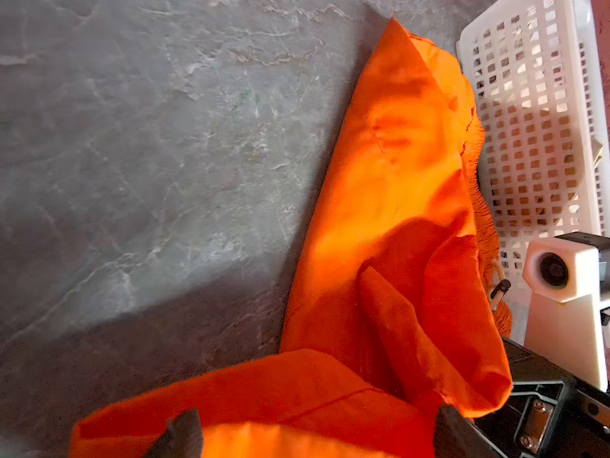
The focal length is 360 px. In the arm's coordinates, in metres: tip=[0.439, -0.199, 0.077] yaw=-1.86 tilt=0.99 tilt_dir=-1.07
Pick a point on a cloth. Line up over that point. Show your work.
Cloth: at (316, 417)
Where the gripper would land: (228, 398)
Error right in the image ≈ 0.030 m
Error up in the image ≈ -0.010 m
Image right, in the arm's axes = (cos(yaw), sin(yaw)) = (cos(-1.86), sin(-1.86)) = (-0.285, -0.958)
Image up, in the arm's axes = (-sin(yaw), cos(yaw)) = (0.958, -0.285)
Move = error right · image right + error up · image up = 0.030 · (-0.285, -0.958) + (-0.010) · (0.958, -0.285) = (-0.018, -0.026) m
Target = tip + move = (0.439, -0.199) + (-0.018, -0.026) = (0.421, -0.225) m
Length of the move = √((-0.018)² + (-0.026)²) = 0.032 m
Lined up to begin with (within 0.02 m)? 0.032 ≥ 0.02, so no
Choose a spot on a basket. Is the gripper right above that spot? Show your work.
Basket: at (528, 46)
Where the gripper would land: (228, 398)
Error right in the image ≈ 0.270 m
Error up in the image ≈ 0.234 m
Image right, in the arm's axes = (cos(yaw), sin(yaw)) = (cos(-1.86), sin(-1.86)) = (-0.285, -0.958)
Image up, in the arm's axes = (-sin(yaw), cos(yaw)) = (0.958, -0.285)
Move = error right · image right + error up · image up = 0.270 · (-0.285, -0.958) + 0.234 · (0.958, -0.285) = (0.147, -0.325) m
Target = tip + move = (0.439, -0.199) + (0.147, -0.325) = (0.586, -0.524) m
Length of the move = √(0.147² + (-0.325)²) = 0.357 m
Lined up (within 0.02 m)? 0.357 ≥ 0.02, so no
